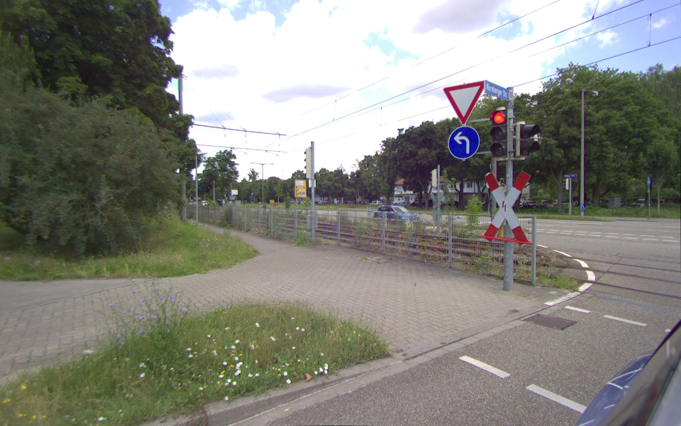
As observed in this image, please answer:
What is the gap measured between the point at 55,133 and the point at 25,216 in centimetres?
178

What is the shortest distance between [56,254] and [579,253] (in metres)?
14.1

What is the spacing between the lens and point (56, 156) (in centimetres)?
736

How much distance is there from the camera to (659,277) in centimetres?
736

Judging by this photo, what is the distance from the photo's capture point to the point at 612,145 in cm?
3652

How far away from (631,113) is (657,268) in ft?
139

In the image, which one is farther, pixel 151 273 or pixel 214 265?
pixel 214 265

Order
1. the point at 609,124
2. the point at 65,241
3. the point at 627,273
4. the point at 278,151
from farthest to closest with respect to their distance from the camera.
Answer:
the point at 609,124, the point at 278,151, the point at 627,273, the point at 65,241

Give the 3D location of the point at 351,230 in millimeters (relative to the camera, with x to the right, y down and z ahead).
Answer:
(532, 724, 12145)

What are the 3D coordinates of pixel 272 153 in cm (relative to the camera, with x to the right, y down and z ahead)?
(-556, -469, 3074)

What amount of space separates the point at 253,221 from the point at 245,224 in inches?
57.2

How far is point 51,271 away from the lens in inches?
275

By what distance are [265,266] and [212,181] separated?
71904 mm

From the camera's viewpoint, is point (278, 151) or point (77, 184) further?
point (278, 151)

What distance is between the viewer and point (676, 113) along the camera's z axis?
40.7 meters

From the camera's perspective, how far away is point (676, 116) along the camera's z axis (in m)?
36.7

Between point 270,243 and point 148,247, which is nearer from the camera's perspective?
point 148,247

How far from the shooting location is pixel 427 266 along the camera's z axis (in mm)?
8450

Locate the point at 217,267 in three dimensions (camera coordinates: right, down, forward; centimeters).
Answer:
(-277, 131, 820)

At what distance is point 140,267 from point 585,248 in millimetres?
13018

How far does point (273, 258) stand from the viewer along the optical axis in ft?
31.4

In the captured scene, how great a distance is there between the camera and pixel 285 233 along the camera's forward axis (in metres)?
14.9

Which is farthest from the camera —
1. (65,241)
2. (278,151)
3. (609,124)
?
(609,124)
